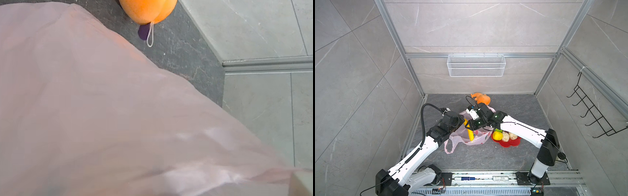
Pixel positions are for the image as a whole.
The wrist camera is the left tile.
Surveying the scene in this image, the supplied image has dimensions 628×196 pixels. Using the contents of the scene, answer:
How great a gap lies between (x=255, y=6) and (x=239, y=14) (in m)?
0.048

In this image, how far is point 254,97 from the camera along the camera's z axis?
0.889 meters

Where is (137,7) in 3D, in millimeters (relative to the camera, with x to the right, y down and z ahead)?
(-32, -142, 393)

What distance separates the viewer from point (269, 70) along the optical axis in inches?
34.76

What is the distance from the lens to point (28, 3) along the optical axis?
0.915 feet

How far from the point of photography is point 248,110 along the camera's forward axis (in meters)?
0.886

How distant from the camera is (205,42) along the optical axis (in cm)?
76.8

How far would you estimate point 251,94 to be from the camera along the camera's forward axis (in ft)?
2.935

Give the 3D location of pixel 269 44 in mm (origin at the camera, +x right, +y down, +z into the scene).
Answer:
(326, -157, 797)

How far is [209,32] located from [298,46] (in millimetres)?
243

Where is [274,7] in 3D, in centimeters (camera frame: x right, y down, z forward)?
(28.7, -21.7, 65.1)

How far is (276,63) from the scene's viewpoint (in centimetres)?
86.2

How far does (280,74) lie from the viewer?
87.0cm

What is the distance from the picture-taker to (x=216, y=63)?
840mm
